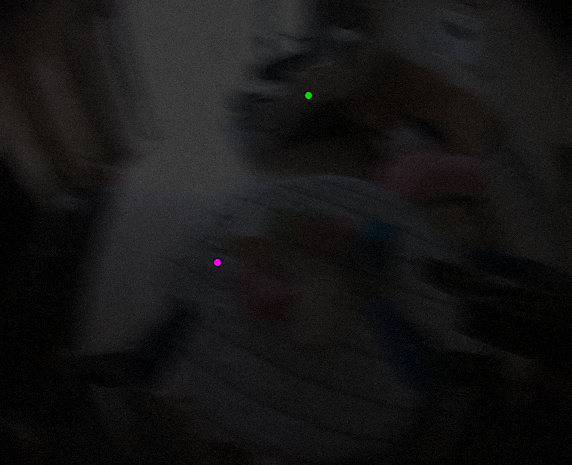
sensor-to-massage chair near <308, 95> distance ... 1.426 m
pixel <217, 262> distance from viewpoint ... 0.370 m
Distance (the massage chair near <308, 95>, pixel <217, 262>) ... 1.533 m
